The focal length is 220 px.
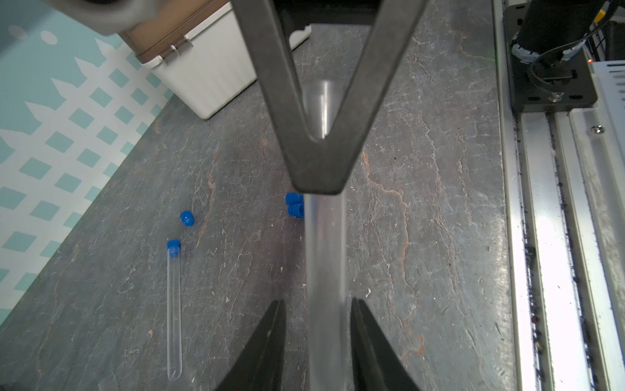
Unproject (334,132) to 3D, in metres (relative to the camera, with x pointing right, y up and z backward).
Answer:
(0.005, 0.015, -0.060)

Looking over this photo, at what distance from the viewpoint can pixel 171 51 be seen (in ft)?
1.158

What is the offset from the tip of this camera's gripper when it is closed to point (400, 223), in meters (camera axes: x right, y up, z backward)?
(0.093, 0.016, -0.147)

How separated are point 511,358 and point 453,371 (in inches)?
1.70

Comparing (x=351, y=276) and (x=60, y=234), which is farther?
(x=60, y=234)

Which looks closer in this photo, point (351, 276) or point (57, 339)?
point (351, 276)

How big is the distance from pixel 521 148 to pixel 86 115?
773mm

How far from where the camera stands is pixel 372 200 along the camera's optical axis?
10.44 inches

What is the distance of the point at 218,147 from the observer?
414mm

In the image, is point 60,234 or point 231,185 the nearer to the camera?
point 231,185

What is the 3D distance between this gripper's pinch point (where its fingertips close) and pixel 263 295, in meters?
0.180

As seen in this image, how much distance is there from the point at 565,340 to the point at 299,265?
0.228 meters

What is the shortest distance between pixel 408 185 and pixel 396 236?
2.41 inches

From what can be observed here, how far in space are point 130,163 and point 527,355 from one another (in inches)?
27.12

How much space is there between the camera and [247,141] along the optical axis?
396 millimetres

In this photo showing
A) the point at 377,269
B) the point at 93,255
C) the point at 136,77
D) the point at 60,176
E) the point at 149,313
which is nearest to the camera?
the point at 377,269

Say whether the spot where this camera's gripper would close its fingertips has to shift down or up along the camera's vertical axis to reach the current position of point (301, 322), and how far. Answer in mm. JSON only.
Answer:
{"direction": "down", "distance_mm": 78}

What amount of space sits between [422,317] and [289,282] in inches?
5.41

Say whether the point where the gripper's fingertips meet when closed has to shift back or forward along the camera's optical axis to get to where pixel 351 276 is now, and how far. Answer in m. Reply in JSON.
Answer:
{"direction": "forward", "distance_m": 0.136}

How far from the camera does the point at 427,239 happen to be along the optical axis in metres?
0.225

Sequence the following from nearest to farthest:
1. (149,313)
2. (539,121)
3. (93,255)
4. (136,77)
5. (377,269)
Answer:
1. (377,269)
2. (539,121)
3. (149,313)
4. (93,255)
5. (136,77)

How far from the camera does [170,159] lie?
44.8 centimetres

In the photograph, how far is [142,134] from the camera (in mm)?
573

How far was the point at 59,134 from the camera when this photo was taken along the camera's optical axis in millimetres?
442

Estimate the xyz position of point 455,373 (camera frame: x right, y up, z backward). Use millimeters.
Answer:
(111, -137, -173)

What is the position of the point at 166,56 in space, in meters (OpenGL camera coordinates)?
(-0.247, 0.205, -0.360)

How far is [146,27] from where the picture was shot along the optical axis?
33.8 cm
